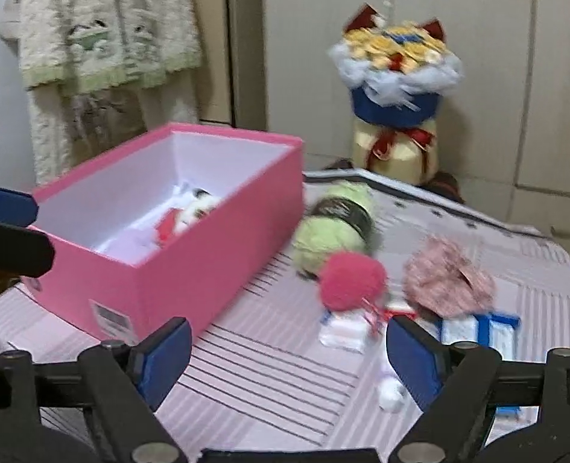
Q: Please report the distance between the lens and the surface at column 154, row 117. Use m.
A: Approx. 1.41 m
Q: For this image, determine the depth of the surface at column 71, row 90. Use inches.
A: Approx. 42 in
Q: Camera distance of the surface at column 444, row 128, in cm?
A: Approx. 108 cm
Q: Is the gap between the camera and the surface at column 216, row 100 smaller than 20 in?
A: No
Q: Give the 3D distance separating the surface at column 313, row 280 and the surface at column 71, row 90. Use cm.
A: Approx. 96 cm
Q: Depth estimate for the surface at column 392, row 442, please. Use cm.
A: Approx. 29 cm
